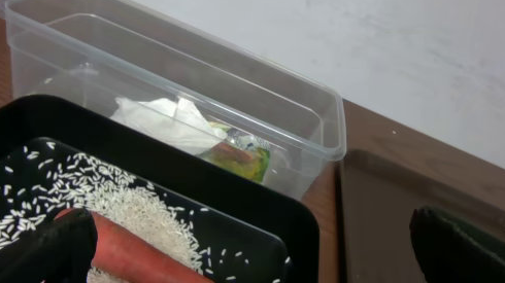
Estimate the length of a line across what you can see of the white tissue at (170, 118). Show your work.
True size ≈ 9.7 cm
Edge pixels: (123, 98), (221, 141)
Size in pixels = √((221 - 123)² + (141 - 98)²) = 107 px
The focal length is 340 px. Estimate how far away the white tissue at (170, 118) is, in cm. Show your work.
Distance from the camera = focal length · true size / size in pixels = 340 · 9.7 / 107 = 30.8 cm
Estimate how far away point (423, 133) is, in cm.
62.6
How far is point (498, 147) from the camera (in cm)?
61.5
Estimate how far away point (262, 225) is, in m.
0.302
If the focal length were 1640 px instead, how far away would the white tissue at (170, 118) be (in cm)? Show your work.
Distance from the camera = focal length · true size / size in pixels = 1640 · 9.7 / 107 = 148.7 cm
